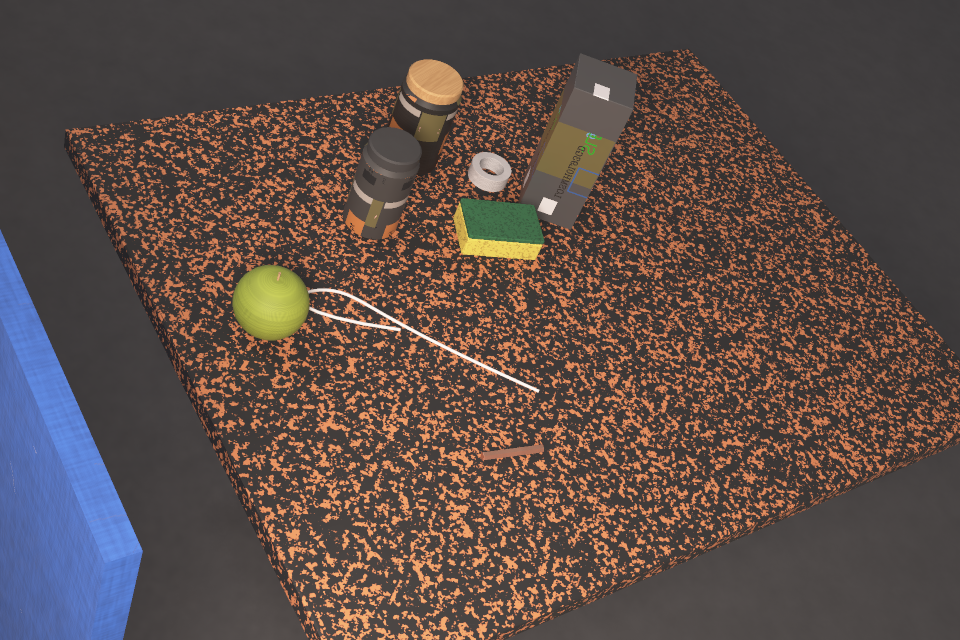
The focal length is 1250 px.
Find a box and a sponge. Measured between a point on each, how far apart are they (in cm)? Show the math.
Box: pixel (578, 140), depth ≈ 145.0 cm
Sponge: pixel (498, 229), depth ≈ 145.8 cm
Offset in the image plane ≈ 13.8 cm
Depth offset = 145.8 − 145.0 = 0.8 cm
Straight-line distance = √(offset in the image plane² + depth offset²) = √(13.8² + 0.8²) = 13.8 cm
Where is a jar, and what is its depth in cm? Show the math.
Location: (428, 107)
Edge pixels: (394, 105), (450, 126)
Size in pixels = √((450 − 394)² + (126 − 105)²) = 60 px
True size ≈ 7.0 cm
Distance = focal length × true size ÷ size in pixels = 1250 × 7.0 ÷ 60 = 145.8 cm
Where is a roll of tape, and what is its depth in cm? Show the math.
Location: (486, 178)
Edge pixels: (471, 164), (507, 179)
Size in pixels = √((507 − 471)² + (179 − 164)²) = 39 px
True size ≈ 4.8 cm
Distance = focal length × true size ÷ size in pixels = 1250 × 4.8 ÷ 39 = 153.8 cm
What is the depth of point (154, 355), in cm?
199.7
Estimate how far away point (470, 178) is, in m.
1.551
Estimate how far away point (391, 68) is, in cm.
266.4
